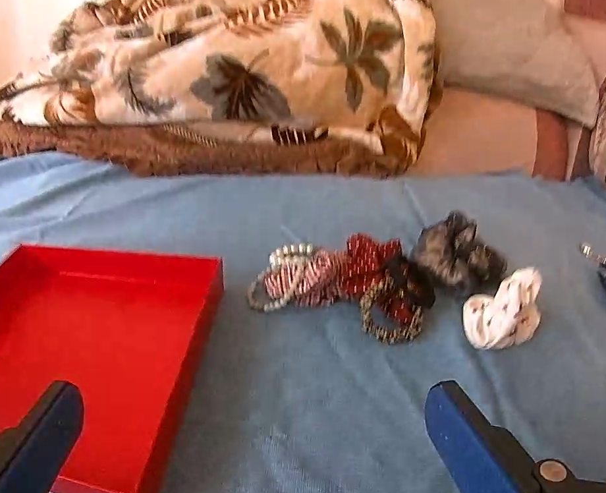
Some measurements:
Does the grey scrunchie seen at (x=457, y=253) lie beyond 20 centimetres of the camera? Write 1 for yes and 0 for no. 1
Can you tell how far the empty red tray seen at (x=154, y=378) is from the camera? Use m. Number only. 0.282
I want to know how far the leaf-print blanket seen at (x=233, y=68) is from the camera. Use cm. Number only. 54.6
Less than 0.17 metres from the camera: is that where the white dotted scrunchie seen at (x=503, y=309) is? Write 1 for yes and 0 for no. 0
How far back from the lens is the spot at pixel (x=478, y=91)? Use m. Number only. 0.631
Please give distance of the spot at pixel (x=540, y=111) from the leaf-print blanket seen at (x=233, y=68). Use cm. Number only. 56.5
